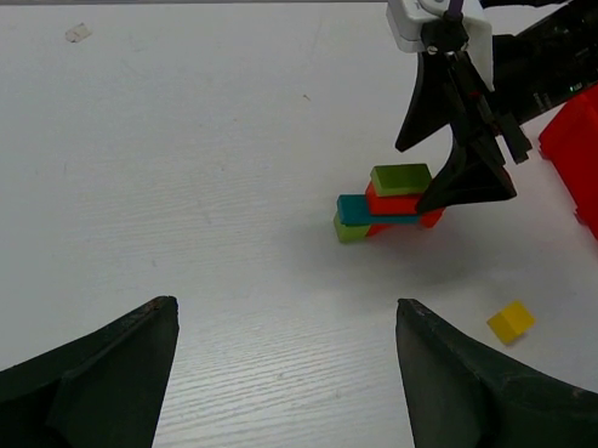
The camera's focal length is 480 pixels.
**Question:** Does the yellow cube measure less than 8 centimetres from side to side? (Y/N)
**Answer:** Y

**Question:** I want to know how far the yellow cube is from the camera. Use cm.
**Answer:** Roughly 41.4 centimetres from the viewpoint.

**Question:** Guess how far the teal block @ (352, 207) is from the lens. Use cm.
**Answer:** It's 42.9 centimetres away.

